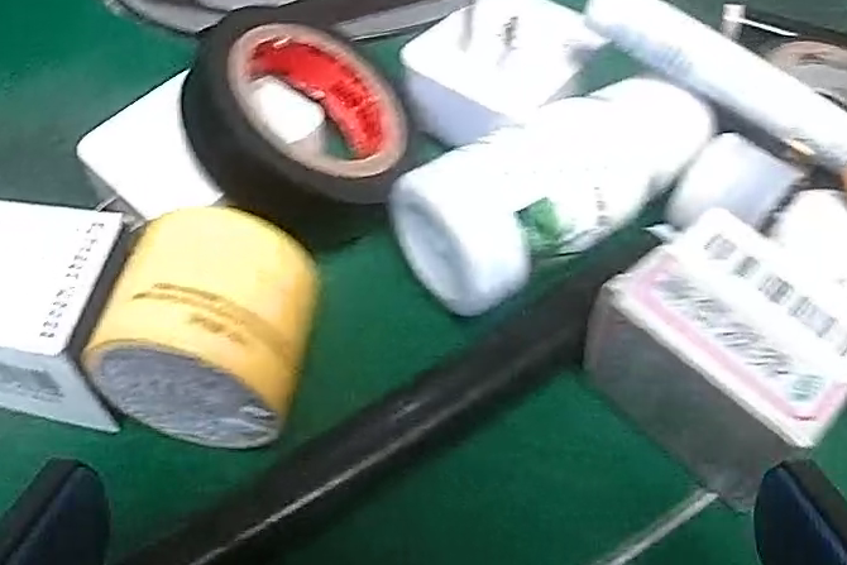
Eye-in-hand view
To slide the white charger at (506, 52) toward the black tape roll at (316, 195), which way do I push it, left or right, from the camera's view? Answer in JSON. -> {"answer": "left"}
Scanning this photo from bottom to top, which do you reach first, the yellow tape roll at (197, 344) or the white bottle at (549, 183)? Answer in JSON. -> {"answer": "the yellow tape roll"}
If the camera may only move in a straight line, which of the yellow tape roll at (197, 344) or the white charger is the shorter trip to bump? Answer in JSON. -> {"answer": "the yellow tape roll"}
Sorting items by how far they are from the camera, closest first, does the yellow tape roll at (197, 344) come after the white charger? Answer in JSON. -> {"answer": "no"}
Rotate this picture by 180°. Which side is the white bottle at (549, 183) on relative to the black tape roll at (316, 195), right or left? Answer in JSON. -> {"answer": "left"}
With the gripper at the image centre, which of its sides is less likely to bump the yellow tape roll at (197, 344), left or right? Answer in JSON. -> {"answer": "right"}
